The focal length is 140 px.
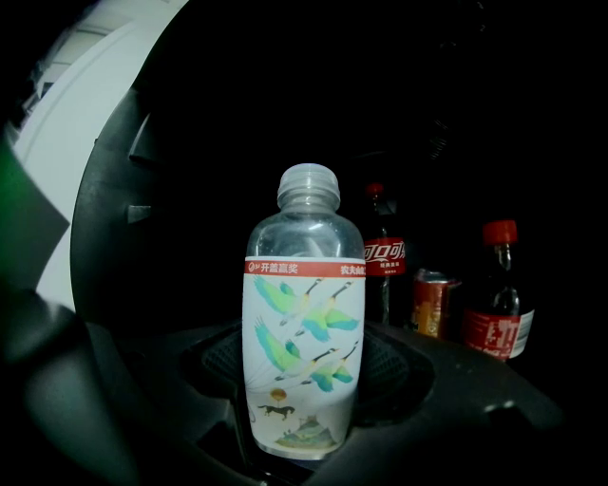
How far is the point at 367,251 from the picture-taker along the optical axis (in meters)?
0.173

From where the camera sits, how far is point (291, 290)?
0.055 metres

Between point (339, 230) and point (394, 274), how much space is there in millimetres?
136

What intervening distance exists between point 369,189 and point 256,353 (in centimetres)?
21.6

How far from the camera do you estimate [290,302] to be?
0.054 meters

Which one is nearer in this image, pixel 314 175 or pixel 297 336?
pixel 297 336

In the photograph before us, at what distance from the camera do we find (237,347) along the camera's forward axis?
0.064 metres

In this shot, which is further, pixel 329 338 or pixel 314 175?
pixel 314 175

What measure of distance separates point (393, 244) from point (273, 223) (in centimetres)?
15.2

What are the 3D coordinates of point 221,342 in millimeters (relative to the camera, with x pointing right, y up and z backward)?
(-38, -46, -54)

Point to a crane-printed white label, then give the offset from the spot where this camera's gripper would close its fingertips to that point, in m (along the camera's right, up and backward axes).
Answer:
[305,285], offset (0.008, 0.037, 0.052)

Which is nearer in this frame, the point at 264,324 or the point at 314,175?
the point at 264,324

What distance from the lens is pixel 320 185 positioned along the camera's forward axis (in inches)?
3.03

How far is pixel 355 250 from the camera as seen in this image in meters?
0.064

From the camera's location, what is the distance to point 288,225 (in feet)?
0.219

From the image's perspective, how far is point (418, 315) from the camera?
12.9cm

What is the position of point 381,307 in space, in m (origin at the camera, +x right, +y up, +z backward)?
(0.096, -0.078, -0.158)

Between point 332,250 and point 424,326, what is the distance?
0.163 m

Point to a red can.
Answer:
(435, 302)
